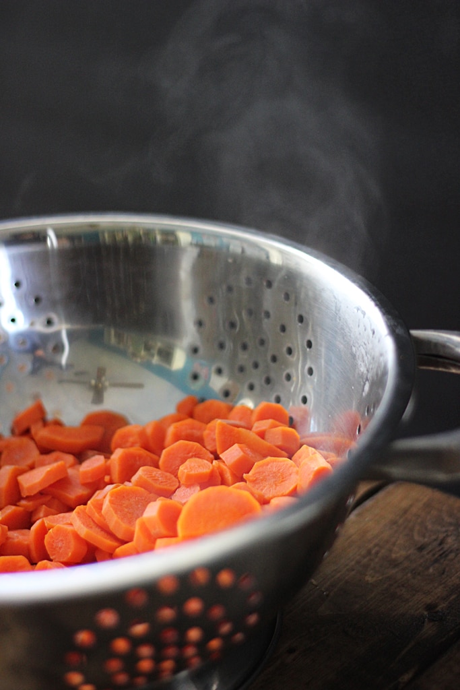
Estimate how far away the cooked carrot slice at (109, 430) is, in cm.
75.5
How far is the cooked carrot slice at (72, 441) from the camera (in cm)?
74.4
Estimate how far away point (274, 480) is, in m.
0.664
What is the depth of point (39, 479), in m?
0.706
